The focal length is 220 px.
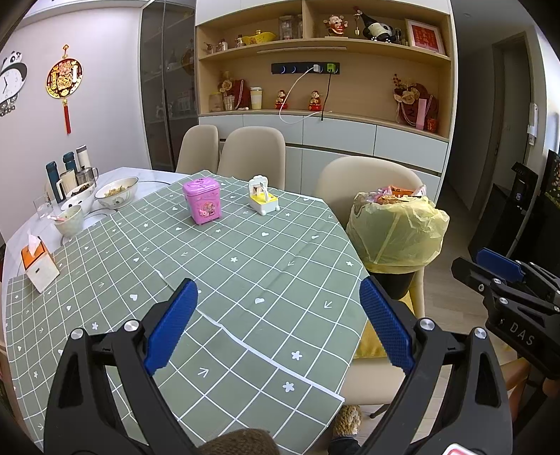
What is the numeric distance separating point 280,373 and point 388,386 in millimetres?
462

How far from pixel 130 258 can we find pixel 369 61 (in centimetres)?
155.8

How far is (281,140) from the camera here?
42.88 inches

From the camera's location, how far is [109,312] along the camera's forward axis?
270mm

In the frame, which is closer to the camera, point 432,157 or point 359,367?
point 359,367

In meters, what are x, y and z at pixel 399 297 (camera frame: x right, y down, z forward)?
(0.339, 0.199, 0.530)

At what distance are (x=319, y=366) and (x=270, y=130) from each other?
1125mm

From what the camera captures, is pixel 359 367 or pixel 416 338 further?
pixel 359 367

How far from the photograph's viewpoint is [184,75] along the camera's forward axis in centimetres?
128.4

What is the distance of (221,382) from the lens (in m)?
0.212

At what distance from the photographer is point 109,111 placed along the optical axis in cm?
132.8

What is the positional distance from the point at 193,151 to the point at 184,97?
1.704 ft

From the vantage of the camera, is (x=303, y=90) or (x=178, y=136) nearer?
(x=303, y=90)

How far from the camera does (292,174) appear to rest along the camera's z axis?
4.430 ft

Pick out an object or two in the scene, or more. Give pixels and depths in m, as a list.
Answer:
- tablecloth (244,266): 0.391 m
- small yellow toy (263,200): 0.547 m
- pink toy box (203,200): 0.472 m

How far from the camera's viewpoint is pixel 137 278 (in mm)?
346

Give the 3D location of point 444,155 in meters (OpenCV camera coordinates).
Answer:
(0.883, -0.379, 0.867)

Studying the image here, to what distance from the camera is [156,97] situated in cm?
149.6
